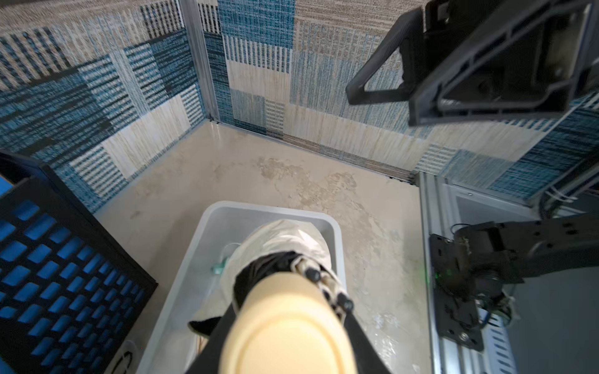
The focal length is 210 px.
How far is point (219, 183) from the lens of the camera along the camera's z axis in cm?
55.9

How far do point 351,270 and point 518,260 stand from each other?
0.248 metres

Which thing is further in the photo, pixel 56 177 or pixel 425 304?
pixel 425 304

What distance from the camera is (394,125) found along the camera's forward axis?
57.3 cm

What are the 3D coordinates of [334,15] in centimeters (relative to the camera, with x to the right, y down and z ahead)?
(9.9, -34.3, 46.0)

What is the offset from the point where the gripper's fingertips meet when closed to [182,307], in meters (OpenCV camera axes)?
(-0.137, 0.099, 0.171)

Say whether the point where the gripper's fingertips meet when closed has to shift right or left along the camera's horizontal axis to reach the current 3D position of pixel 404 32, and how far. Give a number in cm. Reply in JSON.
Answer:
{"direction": "right", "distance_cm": 8.1}

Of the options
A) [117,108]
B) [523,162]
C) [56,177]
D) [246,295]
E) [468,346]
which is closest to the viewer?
[246,295]

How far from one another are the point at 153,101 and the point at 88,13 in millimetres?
188

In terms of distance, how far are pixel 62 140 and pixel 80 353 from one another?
351mm

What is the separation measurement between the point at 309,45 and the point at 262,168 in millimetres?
321

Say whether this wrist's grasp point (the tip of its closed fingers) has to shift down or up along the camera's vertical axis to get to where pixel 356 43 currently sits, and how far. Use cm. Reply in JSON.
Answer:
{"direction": "up", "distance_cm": 34.8}

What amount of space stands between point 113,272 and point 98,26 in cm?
44.0

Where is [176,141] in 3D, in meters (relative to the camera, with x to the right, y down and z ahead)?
(-0.351, -0.119, 0.653)

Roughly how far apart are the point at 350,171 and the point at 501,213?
1.325 feet

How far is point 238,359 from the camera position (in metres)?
0.050

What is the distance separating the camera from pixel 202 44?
2.021ft

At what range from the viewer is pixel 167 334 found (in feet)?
0.784

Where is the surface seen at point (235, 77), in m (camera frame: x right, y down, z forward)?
(-0.170, -0.307, 0.658)

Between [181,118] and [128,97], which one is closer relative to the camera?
[128,97]

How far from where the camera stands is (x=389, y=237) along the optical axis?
0.488 metres

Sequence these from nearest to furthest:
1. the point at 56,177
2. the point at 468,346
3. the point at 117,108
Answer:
the point at 56,177, the point at 468,346, the point at 117,108

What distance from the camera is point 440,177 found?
62.3cm

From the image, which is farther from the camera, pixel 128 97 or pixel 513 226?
pixel 128 97

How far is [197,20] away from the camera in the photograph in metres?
0.575

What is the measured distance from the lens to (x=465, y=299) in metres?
0.392

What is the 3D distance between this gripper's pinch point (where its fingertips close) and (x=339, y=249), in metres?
0.221
